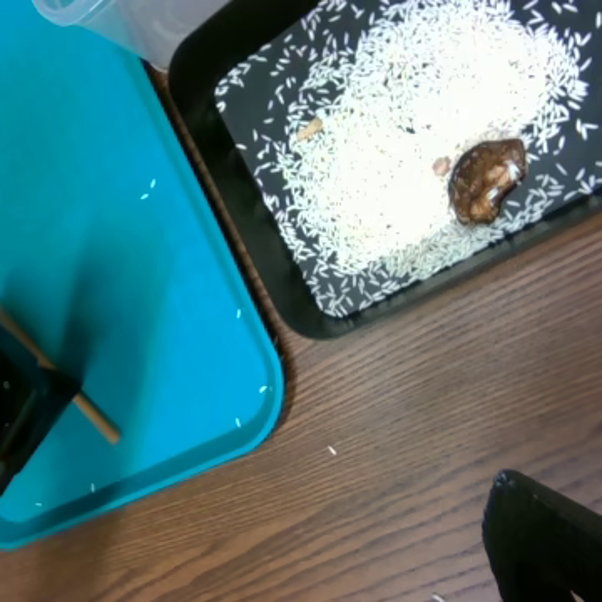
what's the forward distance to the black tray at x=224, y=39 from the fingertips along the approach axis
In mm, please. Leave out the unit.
273
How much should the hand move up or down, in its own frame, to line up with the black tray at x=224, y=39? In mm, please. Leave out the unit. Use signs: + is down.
-78
